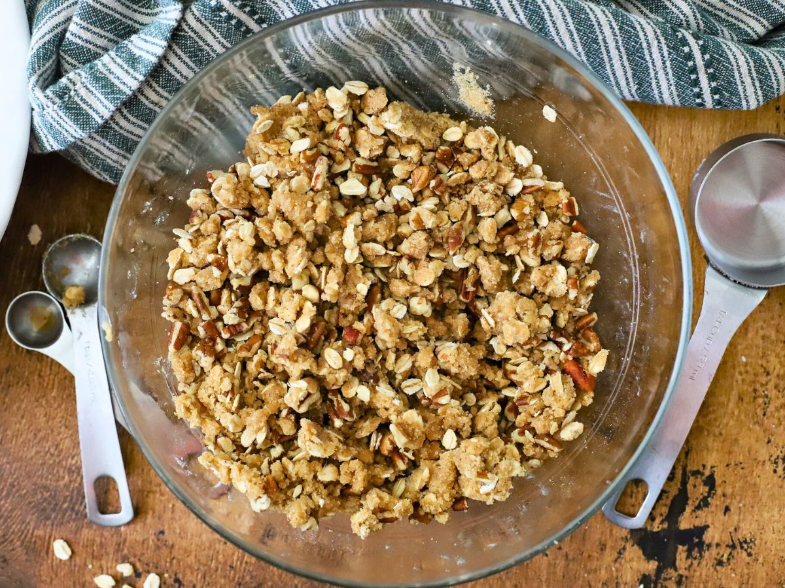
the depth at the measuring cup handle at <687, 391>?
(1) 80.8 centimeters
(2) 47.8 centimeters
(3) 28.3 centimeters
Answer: 2
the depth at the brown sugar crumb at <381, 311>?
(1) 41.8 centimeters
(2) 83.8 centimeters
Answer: 1
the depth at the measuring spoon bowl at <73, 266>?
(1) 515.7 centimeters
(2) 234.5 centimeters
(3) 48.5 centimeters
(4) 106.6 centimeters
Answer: 3
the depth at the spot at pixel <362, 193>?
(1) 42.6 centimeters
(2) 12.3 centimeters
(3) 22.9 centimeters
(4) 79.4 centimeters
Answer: 1
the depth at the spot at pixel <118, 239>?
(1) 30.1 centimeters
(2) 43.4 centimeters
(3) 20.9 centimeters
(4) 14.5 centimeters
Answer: 2
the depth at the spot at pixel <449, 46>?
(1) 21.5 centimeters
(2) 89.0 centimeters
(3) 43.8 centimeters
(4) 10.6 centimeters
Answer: 3
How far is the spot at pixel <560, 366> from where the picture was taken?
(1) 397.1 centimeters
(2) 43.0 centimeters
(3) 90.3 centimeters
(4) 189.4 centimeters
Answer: 2
